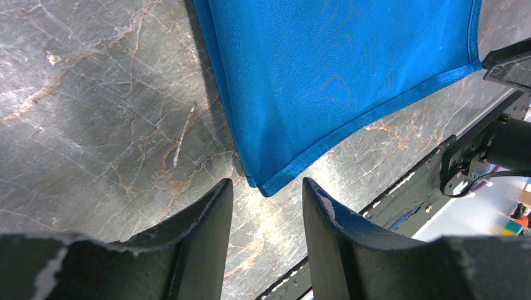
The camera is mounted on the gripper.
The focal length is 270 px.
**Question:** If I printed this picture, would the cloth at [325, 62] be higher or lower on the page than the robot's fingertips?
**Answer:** higher

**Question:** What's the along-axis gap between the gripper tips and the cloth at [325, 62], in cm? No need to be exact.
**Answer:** approx. 7 cm

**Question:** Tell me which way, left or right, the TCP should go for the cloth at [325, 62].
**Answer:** right

